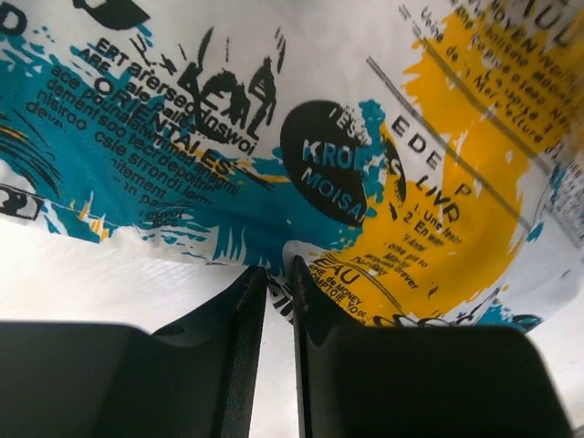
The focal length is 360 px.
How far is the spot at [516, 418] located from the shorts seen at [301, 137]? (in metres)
Approximately 0.109 m.

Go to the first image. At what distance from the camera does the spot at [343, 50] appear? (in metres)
Approximately 0.117 m.

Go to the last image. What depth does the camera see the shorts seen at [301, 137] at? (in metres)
Approximately 0.126 m.

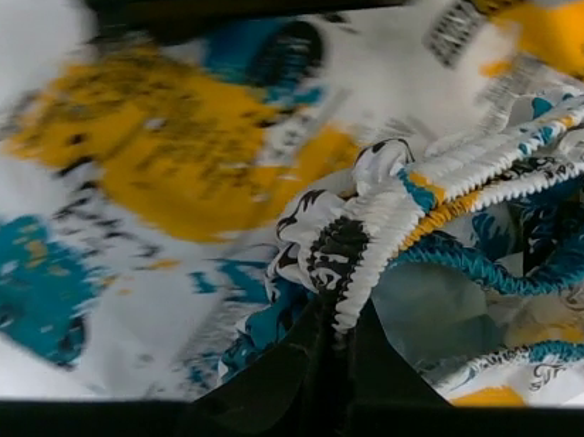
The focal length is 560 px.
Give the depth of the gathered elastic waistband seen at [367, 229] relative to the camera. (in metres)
Approximately 0.123 m.

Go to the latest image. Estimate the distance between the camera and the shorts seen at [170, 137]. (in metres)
Approximately 0.256 m.

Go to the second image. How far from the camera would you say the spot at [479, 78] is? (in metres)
Approximately 0.298 m.

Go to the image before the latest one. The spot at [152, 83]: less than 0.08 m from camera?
No.

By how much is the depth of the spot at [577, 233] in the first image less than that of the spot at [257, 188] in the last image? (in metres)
0.098 m.

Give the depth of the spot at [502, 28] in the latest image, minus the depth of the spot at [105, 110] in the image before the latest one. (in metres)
0.189 m.

